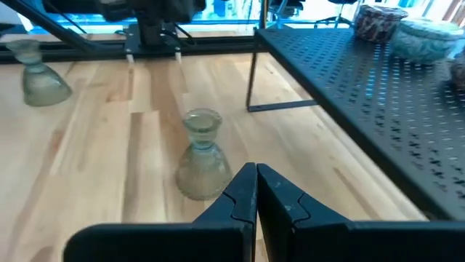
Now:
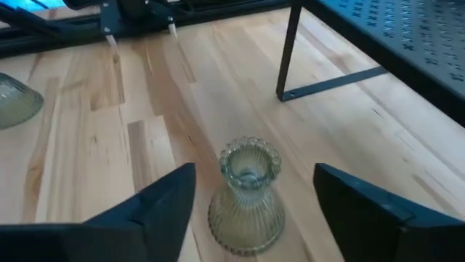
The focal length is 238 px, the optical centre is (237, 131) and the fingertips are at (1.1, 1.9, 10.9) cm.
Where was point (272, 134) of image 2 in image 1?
[236, 130]
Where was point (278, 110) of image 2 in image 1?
[245, 117]
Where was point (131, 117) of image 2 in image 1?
[135, 109]
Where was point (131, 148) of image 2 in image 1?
[131, 128]
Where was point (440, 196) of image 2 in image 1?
[348, 181]
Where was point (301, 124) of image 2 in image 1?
[260, 127]
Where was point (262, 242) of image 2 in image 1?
[209, 190]
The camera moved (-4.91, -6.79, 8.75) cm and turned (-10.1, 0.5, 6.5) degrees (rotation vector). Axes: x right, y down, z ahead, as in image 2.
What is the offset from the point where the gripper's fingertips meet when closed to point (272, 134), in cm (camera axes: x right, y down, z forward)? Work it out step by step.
Same point in image 1: (236, 130)
Lens distortion: small
Without the rotation = (236, 130) rotated by (10.1, -0.5, -6.5) degrees = (231, 88)
Parallax in y = 88 - 134 = -46 px
Pixels from centre = 88 - 131 = -43 px
Depth = (focal length * move down - pixels from centre * move ahead) / parallax = (238 * (-6.79) - (-43) * 8.75) / (-46) = (-1616.02 - (-376.25)) / (-46) = -1239.77 / (-46) = 27.0 cm
Right of the camera = (x - centre x) * depth / focal length = (272 - 237) * 27.0 / 238 = 4.0 cm
Down from the camera = (y - centre y) * depth / focal length = (134 - 131) * 27.0 / 238 = 0.3 cm
From the fingertips = (right, down, depth) - fingertips = (4.0, 0.3, 27.0) - (1.1, 1.9, 10.9) = (2.9, -1.6, 16.1) cm
Would closing now pinch that exact spot? no
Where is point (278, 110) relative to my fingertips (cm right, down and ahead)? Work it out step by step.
Same point in image 1: (245, 117)
Lens distortion: small
Without the rotation = (245, 117) rotated by (10.1, -0.5, -6.5) degrees = (239, 73)
Parallax in x = 239 - 278 = -39 px
Pixels from centre = 239 - 237 = 2 px
Depth = (focal length * move right - pixels from centre * move ahead) / parallax = (238 * (-4.91) - 2 * 8.75) / (-39) = (-1168.58 - 17.5) / (-39) = -1186.08 / (-39) = 30.4 cm
Right of the camera = (x - centre x) * depth / focal length = (278 - 237) * 30.4 / 238 = 5.2 cm
Down from the camera = (y - centre y) * depth / focal length = (110 - 131) * 30.4 / 238 = -2.7 cm
From the fingertips = (right, down, depth) - fingertips = (5.2, -2.7, 30.4) - (1.1, 1.9, 10.9) = (4.1, -4.6, 19.5) cm
Would closing now pinch that exact spot? no
